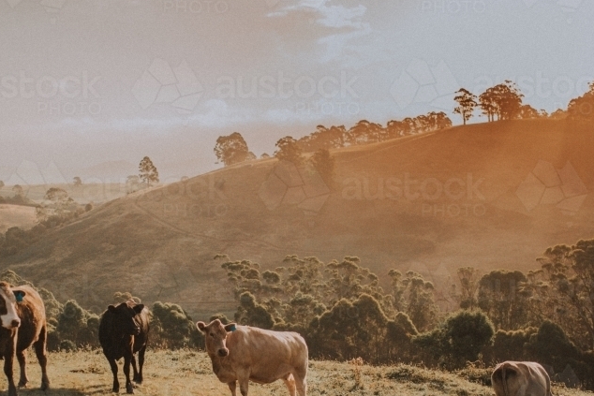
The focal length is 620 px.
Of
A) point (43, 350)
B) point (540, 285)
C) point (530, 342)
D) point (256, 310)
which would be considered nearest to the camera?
point (43, 350)

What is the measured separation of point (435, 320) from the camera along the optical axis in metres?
70.5

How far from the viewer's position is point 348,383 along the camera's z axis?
26637 mm

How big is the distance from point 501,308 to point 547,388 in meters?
49.9

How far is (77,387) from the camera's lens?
1857cm

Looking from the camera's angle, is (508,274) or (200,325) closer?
(200,325)

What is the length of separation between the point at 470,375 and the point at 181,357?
47.6 ft

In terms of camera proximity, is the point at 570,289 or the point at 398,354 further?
the point at 570,289

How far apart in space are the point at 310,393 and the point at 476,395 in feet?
24.6

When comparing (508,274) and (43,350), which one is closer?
(43,350)

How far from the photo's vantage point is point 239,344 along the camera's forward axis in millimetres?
18872

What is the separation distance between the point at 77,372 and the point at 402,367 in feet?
52.1

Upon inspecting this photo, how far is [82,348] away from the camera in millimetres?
36819

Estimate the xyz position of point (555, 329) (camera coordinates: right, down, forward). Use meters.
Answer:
(19.26, 9.96, 48.44)

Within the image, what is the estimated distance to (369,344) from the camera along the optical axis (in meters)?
54.8

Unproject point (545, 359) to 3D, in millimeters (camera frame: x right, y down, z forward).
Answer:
(18564, 12279, 48222)

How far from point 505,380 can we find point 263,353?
7763mm

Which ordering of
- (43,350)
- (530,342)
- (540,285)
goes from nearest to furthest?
(43,350)
(530,342)
(540,285)

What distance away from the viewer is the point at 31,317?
17012 mm

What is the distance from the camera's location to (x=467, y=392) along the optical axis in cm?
2680

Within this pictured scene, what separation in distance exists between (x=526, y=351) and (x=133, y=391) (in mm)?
39369

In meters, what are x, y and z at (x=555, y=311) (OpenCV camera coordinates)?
(27.35, 12.26, 68.94)

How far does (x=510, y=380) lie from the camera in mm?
20228
